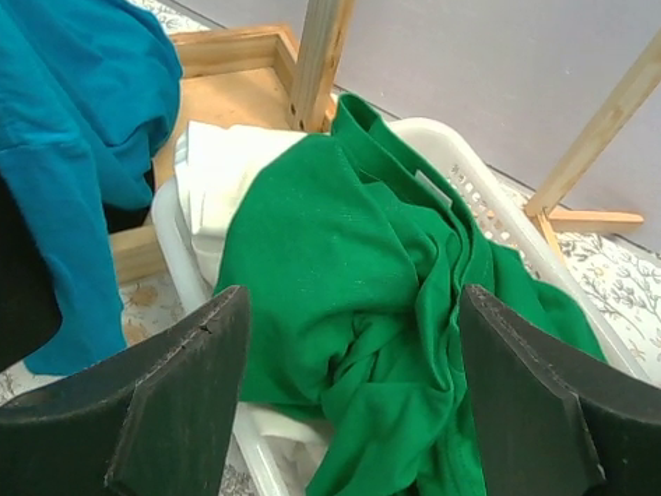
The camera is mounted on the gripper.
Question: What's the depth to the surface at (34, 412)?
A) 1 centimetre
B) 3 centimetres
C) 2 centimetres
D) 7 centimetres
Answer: D

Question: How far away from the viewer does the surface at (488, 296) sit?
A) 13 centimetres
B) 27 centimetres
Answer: A

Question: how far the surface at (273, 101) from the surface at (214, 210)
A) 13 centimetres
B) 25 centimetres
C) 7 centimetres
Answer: B

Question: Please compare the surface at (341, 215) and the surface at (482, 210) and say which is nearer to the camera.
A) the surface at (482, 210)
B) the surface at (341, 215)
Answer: B

